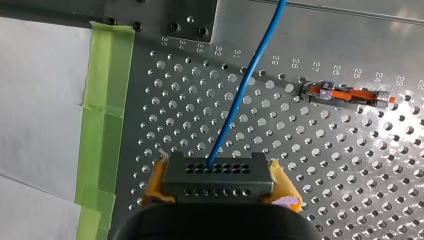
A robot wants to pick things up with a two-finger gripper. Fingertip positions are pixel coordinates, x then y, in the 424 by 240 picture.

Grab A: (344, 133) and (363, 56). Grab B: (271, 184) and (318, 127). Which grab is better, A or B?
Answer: A

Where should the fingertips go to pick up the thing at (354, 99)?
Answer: [[343, 123], [348, 69]]

